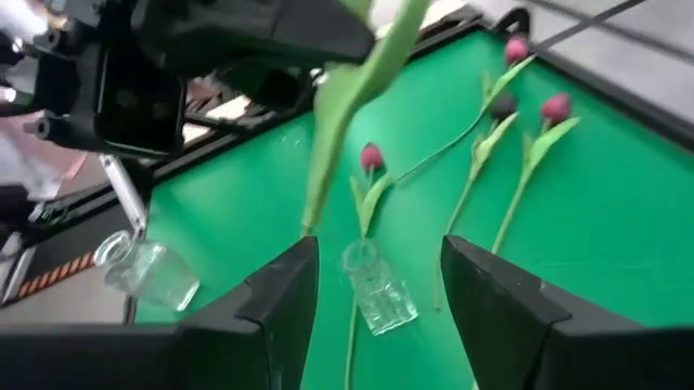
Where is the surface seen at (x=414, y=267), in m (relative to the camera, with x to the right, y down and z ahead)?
(0.082, 0.087, 0.414)

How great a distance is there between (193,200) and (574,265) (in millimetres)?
582

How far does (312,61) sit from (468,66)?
0.569 metres

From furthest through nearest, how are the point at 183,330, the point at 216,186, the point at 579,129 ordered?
the point at 216,186
the point at 579,129
the point at 183,330

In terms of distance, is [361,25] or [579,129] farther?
[579,129]

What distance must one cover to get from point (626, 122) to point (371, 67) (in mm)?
478

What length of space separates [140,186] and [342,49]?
69.2 cm

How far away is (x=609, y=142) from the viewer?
43.5 cm

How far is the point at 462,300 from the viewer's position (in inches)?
3.78

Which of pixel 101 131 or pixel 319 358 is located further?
pixel 319 358

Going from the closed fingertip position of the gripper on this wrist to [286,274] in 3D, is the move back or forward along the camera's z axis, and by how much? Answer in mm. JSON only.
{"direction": "back", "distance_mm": 32}

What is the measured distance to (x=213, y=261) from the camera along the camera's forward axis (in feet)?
1.724

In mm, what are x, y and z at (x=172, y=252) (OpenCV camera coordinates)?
(-219, 76, 449)

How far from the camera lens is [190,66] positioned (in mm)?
145

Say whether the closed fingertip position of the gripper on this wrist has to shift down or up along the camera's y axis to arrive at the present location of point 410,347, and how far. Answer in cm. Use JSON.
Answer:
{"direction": "down", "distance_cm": 13.8}

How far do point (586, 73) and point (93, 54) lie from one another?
595mm

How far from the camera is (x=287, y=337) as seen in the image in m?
0.071

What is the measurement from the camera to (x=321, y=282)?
0.442 m

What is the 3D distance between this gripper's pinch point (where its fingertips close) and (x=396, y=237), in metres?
0.345

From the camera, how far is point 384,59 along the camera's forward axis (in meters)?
0.123

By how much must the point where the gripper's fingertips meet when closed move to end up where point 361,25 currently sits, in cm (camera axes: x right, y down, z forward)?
(-0.5, -7.8, 1.5)

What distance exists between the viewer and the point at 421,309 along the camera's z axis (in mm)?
380

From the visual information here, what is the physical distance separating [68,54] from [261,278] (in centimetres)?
14.5

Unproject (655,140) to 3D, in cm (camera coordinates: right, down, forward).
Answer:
(37.0, -6.3, 41.7)

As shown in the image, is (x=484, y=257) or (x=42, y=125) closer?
(x=484, y=257)

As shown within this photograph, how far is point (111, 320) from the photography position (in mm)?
520

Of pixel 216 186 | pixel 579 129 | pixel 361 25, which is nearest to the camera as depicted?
pixel 361 25
